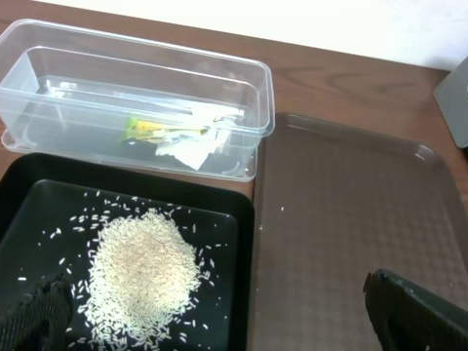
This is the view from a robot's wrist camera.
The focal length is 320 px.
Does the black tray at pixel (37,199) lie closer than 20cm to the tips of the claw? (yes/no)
No

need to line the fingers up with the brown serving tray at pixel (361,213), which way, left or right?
I'm going with right.

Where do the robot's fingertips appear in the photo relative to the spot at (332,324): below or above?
The robot's fingertips appear above the spot at (332,324) in the photo.

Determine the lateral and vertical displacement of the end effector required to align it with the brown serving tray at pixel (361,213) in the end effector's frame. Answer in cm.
Move the gripper 19.2cm to the right and 15.8cm down.

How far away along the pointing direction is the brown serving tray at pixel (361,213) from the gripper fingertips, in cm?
The brown serving tray at pixel (361,213): 28.6cm.

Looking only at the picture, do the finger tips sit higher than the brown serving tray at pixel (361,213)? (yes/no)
No.

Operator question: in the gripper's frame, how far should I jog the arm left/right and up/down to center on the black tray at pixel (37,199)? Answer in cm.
Aligning the claw with the black tray at pixel (37,199) in gripper coordinates takes 20.5cm to the left and 11.1cm down.

